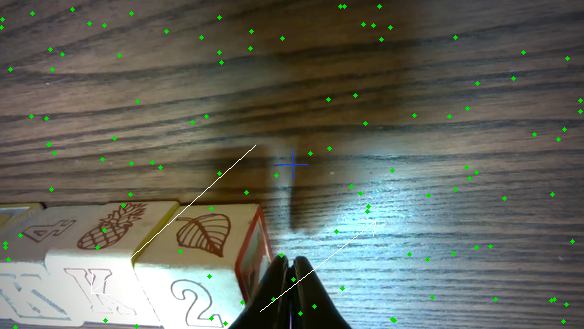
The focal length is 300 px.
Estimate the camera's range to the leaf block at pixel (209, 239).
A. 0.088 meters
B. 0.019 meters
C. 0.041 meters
A.

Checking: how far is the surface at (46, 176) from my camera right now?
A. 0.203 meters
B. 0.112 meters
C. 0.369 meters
B.

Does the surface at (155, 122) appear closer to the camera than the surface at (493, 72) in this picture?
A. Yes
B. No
B.

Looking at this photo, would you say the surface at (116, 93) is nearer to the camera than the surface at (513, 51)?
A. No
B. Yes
A.

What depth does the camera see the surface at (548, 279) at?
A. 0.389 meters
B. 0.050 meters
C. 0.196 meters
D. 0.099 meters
D.

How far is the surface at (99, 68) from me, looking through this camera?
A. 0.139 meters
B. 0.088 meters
B.

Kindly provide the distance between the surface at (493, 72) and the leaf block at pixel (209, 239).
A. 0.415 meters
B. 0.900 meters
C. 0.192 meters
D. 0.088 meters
D.

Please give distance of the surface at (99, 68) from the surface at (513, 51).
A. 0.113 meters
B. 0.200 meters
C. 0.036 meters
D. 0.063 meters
A.

